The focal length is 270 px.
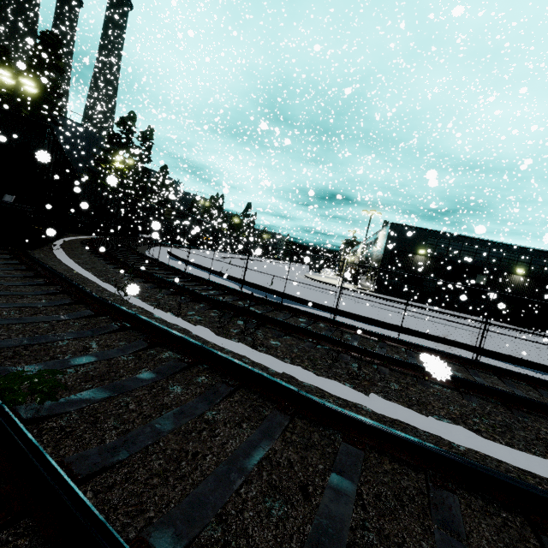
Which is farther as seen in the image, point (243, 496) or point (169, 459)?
point (169, 459)

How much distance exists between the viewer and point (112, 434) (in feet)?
7.13

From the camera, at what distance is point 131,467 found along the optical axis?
75.1 inches

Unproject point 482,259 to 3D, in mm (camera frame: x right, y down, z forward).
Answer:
(21710, -1560, 28531)

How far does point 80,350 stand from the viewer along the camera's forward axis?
340 cm

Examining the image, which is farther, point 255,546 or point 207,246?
point 207,246

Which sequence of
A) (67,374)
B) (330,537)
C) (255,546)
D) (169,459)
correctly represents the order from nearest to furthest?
(255,546), (330,537), (169,459), (67,374)

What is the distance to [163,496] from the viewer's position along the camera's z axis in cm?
176

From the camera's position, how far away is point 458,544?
1874mm

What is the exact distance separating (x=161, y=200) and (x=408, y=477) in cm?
5978

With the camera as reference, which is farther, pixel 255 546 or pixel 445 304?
pixel 445 304

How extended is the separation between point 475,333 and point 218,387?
50.1 ft

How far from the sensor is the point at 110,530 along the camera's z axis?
50.1 inches

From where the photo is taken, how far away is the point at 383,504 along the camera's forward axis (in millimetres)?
2064

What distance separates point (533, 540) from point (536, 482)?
3.89ft

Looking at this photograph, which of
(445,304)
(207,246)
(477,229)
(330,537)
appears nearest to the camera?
(330,537)

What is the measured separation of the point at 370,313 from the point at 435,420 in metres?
8.76

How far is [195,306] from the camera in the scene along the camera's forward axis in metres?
6.79

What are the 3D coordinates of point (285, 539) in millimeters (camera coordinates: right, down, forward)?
(70, 1603, 1652)

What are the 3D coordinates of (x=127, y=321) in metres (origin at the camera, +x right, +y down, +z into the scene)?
(-2.39, 0.77, 4.46)

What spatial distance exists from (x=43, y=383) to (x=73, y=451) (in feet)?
2.13

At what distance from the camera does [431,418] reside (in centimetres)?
388

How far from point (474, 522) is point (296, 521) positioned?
4.69 feet
